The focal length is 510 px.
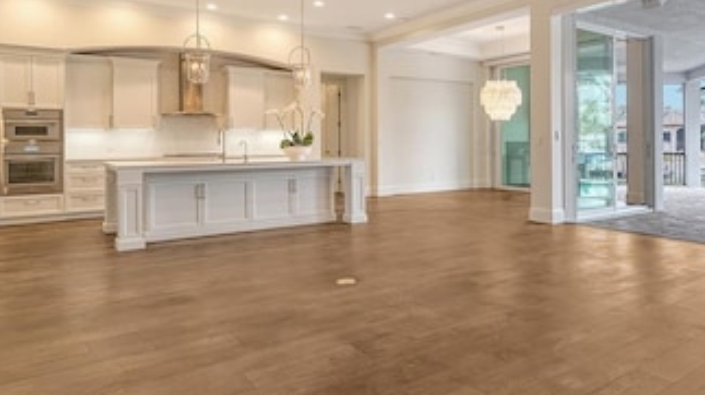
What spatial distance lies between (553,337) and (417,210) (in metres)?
5.39

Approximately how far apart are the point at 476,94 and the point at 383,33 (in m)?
3.03

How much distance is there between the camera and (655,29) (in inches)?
300

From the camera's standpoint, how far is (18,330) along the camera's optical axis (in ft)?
11.3

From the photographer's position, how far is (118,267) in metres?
4.99

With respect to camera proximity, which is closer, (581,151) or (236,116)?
(581,151)

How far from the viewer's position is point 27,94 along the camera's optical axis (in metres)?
7.58

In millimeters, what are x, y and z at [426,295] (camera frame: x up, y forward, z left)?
(-684, 3751, -569)

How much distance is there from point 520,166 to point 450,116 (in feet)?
6.23

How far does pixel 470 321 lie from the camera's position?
3187 millimetres

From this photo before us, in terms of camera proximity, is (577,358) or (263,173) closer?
(577,358)

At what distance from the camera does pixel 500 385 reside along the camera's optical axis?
7.80 ft

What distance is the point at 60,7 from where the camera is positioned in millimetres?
7672

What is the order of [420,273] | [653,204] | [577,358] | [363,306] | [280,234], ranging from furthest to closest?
[653,204]
[280,234]
[420,273]
[363,306]
[577,358]

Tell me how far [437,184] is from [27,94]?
24.3 feet

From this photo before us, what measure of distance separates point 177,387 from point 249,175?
13.7ft

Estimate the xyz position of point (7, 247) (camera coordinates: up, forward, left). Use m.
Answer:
(-0.47, 6.09, 3.58)

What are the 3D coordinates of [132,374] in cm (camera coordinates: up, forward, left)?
(-82, 273, 102)

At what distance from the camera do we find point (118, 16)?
8.04m

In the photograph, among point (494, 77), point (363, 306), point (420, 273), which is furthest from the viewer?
point (494, 77)

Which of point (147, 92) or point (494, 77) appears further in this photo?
point (494, 77)

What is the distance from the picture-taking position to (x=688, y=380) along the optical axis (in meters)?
2.29

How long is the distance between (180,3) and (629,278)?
24.2 feet
